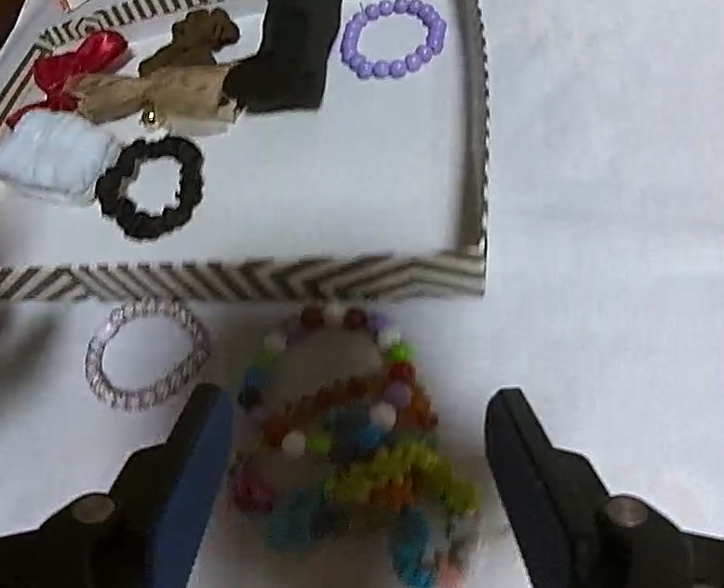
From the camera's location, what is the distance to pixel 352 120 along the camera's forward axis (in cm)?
28.4

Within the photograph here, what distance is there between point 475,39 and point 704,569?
0.264m

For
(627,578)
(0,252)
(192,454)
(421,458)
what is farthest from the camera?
(0,252)

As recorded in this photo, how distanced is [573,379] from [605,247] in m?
0.059

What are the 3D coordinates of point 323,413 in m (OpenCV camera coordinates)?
(-0.014, 0.044, 0.207)

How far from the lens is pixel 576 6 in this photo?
0.300 metres

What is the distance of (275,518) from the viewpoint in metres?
0.191

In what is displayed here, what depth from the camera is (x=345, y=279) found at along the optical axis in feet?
0.706

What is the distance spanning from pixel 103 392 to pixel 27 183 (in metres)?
0.145

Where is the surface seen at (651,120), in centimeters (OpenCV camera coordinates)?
(14.4, -8.4, 24.7)

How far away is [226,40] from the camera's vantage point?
1.105ft

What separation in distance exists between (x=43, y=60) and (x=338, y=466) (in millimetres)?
366

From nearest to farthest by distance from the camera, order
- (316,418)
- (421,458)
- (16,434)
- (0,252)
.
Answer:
(421,458) < (316,418) < (16,434) < (0,252)

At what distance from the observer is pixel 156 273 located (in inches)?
8.86

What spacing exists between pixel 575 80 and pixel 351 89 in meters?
0.121

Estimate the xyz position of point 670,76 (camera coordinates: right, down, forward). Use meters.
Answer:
(0.167, -0.114, 0.258)

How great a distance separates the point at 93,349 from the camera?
0.249 metres

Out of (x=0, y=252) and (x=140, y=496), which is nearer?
(x=140, y=496)

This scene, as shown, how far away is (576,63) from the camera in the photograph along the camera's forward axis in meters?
0.276

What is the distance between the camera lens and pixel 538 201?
23.9cm

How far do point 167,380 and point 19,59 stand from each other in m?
0.413

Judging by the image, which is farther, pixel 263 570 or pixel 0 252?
pixel 0 252

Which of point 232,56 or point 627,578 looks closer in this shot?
point 627,578
